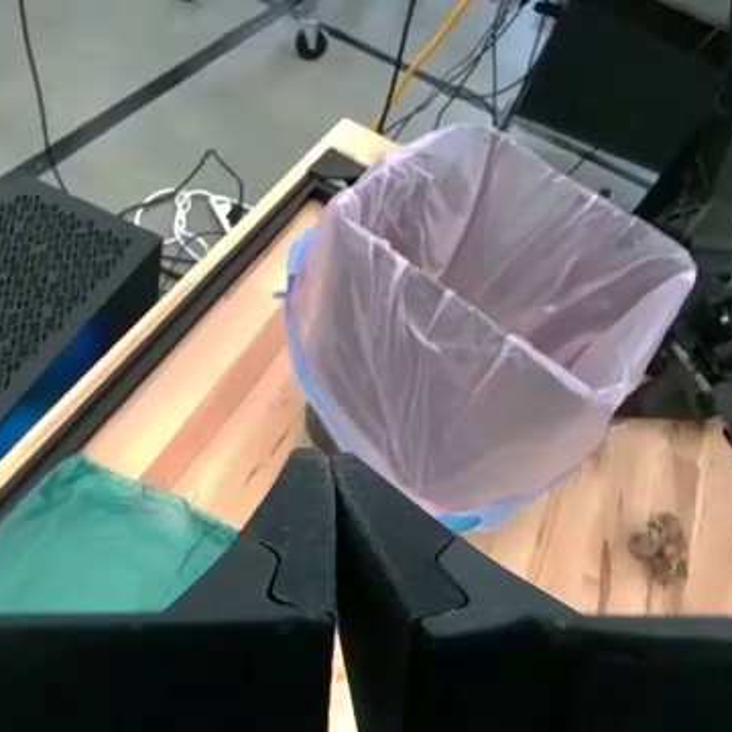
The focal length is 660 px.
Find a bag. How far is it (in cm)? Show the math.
Location: (446, 373)
Edge pixels: (316, 229), (613, 414)
Size in the image = sqrt((613 - 316)^2 + (414 - 229)^2) = 350 px
Physical size: about 20.2 cm
Depth = focal length * physical size / size in the image = 660 * 20.2 / 350 = 38.1 cm
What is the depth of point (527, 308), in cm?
51.9
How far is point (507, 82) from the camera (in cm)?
261.3
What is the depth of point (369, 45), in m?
2.785
